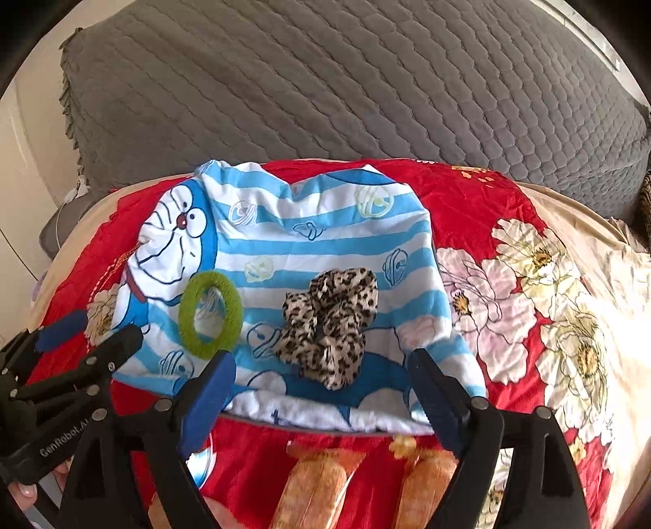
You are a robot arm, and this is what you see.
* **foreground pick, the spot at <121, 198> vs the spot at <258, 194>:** The spot at <258, 194>.
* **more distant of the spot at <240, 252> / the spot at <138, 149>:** The spot at <138, 149>.
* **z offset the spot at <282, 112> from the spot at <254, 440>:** 23.0 centimetres.
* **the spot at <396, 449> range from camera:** 15.4 centimetres.
